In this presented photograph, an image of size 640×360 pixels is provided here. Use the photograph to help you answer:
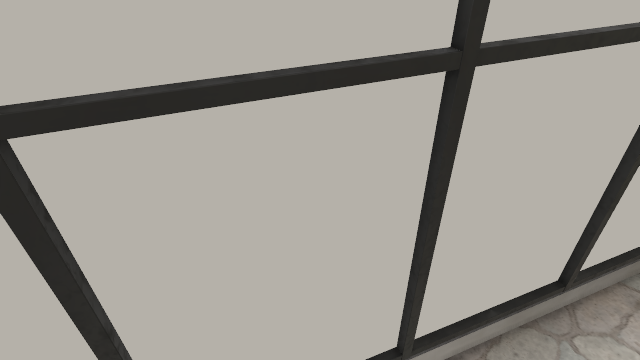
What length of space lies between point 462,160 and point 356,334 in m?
0.661

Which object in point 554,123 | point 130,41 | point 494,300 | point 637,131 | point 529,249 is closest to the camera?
point 130,41

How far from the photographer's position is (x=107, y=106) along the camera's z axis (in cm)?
50.6

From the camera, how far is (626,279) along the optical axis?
173.5cm

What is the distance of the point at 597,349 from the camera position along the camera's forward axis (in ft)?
4.737

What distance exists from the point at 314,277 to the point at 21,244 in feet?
2.011

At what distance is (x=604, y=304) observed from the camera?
5.313 ft

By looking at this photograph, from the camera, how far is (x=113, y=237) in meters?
0.663

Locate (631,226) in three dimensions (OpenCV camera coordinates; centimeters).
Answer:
(136.5, 20.4, 155.4)

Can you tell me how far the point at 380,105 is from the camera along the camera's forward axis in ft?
2.401

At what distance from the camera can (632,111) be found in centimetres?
108.9

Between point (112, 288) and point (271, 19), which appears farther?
point (112, 288)

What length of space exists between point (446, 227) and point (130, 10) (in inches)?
36.21

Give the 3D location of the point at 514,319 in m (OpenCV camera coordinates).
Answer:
(0.809, 0.581, 1.476)

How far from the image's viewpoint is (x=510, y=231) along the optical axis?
119.1cm

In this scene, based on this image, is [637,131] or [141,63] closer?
[141,63]

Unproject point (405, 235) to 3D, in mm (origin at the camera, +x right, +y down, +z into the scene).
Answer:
(239, 155, 989)

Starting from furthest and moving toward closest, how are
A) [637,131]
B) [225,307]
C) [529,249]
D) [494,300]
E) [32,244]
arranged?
[494,300] → [529,249] → [637,131] → [225,307] → [32,244]

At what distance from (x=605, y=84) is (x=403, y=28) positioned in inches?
27.52

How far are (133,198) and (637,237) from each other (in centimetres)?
208.7

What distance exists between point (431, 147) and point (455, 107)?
0.413 ft

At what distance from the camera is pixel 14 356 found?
28.27 inches

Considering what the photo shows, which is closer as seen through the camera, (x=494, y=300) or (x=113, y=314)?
(x=113, y=314)
